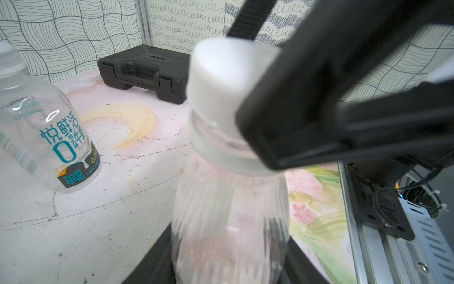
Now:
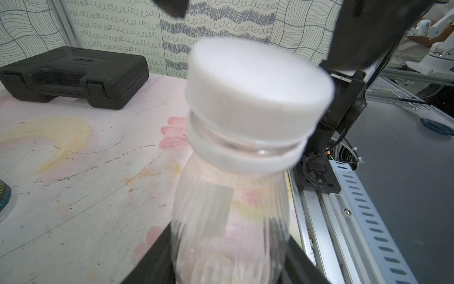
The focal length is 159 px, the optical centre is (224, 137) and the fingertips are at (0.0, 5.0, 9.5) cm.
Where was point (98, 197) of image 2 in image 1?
[159, 179]
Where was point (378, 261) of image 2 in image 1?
out of view
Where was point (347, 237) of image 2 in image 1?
out of view
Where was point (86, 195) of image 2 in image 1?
[150, 175]
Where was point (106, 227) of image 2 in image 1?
[164, 208]
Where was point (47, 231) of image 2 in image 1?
[121, 198]
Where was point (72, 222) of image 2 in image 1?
[139, 196]
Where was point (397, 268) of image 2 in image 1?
out of view
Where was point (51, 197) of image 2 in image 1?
[125, 171]
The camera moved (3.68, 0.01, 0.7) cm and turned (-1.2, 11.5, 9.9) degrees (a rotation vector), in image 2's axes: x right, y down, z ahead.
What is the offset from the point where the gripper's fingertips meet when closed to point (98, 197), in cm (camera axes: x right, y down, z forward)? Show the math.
Match in image 1: (159, 179)
Lens distortion: small
Without the rotation = (159, 179) rotated by (1.2, -11.5, -9.9) degrees = (128, 194)
Parallax in x = 128 − 98 = 30 px
Pixels from centre = 128 − 224 = -96 px
Depth = (focal length × move right − pixels from centre × move ahead) ÷ parallax = (159 × 3.68 − (-96) × 0.7) ÷ 30 = (585.12 − (-67.2)) ÷ 30 = 652.32 ÷ 30 = 21.7 cm
Right of the camera ≈ -17.1 cm
Down from the camera ≈ 7.6 cm
Offset = (right, down, depth) − fingertips = (-17.1, 7.6, 21.7) − (0.0, 5.0, 9.5) = (-17.1, 2.6, 12.2) cm
Between the fingers? no
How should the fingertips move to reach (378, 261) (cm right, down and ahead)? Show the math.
Match in image 1: out of view, so can't triangulate
Depth by eye ≈ 20.1 cm
Right of the camera ≈ 19.6 cm
Down from the camera ≈ 14.6 cm
Offset = (right, down, depth) − fingertips = (19.6, 14.6, 20.1) − (0.0, 5.0, 9.5) = (19.6, 9.6, 10.6) cm
Between the fingers? no
